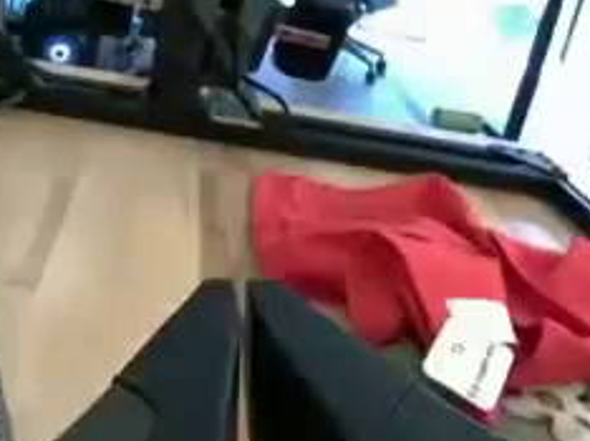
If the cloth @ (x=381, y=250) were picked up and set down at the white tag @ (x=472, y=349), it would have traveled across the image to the right.
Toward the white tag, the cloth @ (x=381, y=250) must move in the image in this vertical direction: down.
